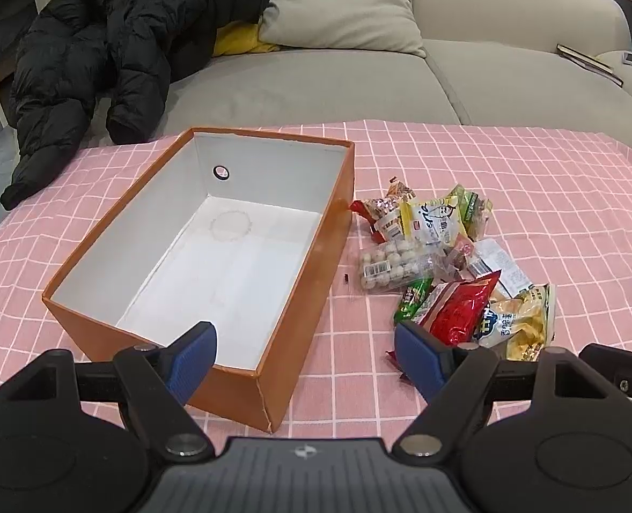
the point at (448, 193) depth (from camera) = 21.5 inches.
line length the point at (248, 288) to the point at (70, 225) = 12.0 inches.
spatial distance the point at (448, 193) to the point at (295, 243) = 9.2 inches.
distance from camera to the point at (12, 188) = 21.9 inches.
